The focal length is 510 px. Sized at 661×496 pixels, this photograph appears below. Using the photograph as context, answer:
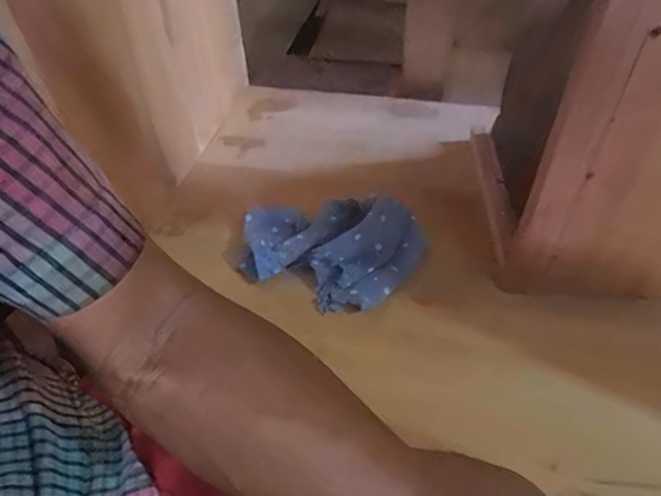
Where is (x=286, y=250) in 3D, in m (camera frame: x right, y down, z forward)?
(-0.044, 0.002, 0.513)

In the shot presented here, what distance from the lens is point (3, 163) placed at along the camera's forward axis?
0.584 ft

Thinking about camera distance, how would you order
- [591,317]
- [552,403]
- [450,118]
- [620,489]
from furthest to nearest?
[450,118] > [591,317] > [552,403] > [620,489]

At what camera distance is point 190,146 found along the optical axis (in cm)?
65.4

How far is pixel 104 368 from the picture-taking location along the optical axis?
22.2 centimetres

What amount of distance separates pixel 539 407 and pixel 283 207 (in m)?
0.32

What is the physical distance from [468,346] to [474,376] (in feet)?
0.09

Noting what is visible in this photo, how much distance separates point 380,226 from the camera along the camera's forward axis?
51.1cm

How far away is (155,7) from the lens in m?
0.53

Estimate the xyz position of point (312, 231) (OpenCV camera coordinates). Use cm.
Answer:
(-2.0, -1.8, 54.8)

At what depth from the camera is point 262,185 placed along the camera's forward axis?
0.61 metres

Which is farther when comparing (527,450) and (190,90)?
(190,90)

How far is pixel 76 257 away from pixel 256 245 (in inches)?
12.40

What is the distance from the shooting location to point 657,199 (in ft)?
1.42

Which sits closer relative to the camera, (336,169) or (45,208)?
(45,208)

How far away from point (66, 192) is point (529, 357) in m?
0.40

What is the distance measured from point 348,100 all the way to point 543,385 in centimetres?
52.7

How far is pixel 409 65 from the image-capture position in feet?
3.29

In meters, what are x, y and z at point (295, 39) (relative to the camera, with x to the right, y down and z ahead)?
(-0.124, -0.734, 1.796)

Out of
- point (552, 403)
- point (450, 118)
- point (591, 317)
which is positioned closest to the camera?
point (552, 403)

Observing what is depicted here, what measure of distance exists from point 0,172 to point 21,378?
207 millimetres

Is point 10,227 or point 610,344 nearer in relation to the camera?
point 10,227

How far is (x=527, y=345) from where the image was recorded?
0.46 metres
